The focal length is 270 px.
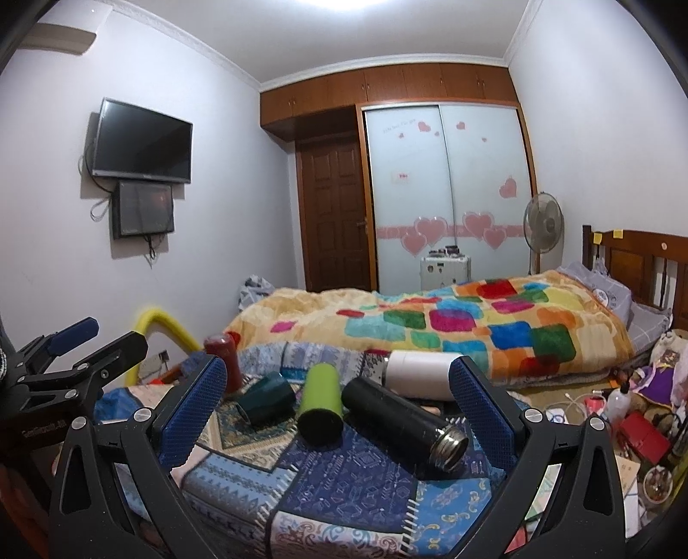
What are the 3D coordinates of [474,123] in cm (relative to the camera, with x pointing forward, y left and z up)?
(178.0, -120.8, 141.8)

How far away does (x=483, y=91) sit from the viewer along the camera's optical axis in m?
1.654

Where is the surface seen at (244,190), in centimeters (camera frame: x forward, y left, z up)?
(213.7, 80.3, 83.0)

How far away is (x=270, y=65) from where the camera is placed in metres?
1.808

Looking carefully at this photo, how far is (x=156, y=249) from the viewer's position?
4.170 feet

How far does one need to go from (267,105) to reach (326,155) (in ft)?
2.998

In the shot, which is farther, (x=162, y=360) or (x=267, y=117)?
(x=267, y=117)

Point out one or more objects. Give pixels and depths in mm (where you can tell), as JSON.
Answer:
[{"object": "black flask", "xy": [404, 425], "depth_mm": 288}, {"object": "colourful blanket", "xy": [452, 327], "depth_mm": 800}, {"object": "dark green faceted cup", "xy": [268, 398], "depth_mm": 381}, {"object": "fan", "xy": [543, 228], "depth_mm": 1369}, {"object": "red cup", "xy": [226, 360]}, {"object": "white bottle", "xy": [419, 374], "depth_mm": 394}]

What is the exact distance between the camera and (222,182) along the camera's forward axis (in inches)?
72.52

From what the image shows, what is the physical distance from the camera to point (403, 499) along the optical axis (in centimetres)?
21.9

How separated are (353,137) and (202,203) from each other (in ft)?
6.165

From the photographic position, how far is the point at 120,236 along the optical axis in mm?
968

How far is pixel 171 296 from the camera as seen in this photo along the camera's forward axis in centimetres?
138.4

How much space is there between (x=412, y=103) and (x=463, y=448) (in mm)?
2483

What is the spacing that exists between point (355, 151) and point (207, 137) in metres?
1.657

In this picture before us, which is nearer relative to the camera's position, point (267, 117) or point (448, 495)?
point (448, 495)

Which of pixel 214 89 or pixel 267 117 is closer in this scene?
pixel 214 89

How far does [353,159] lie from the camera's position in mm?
2730
